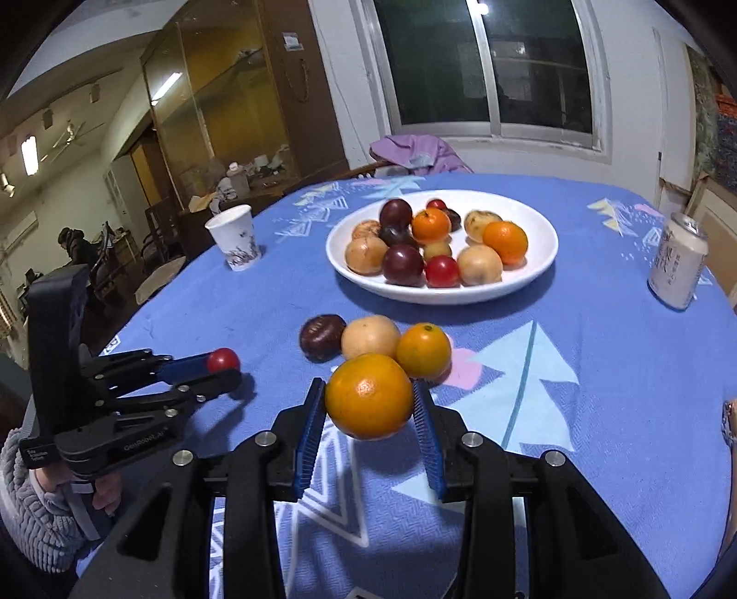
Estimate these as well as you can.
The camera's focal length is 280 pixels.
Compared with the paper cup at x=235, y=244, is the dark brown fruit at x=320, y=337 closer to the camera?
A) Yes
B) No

A

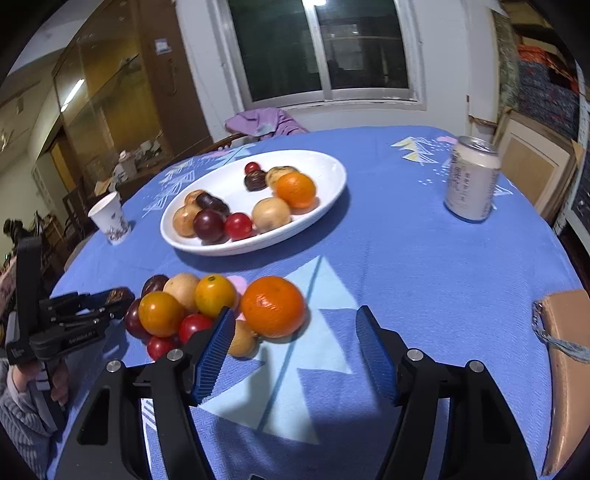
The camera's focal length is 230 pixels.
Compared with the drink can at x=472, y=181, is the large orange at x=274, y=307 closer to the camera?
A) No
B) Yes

B

